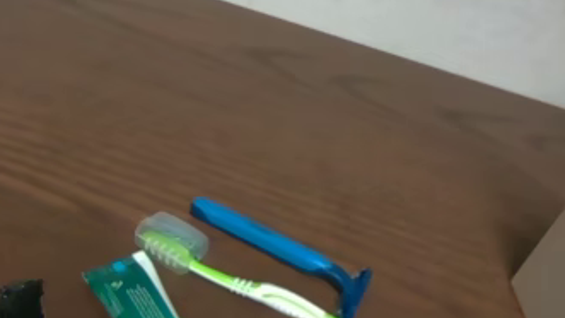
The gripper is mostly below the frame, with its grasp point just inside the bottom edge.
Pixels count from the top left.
Can you confirm the toothbrush @ [164, 247] lies to the right of the end effector? Answer yes or no.

No

The gripper needs to line up with the blue razor; what side-to-side move does that take? Tell me briefly.

Around 5.0 cm left.

How much more forward travel do the fingers need to be level with the toothbrush @ [164, 247]? Answer in a sentence.

I'd say 16.2 cm.

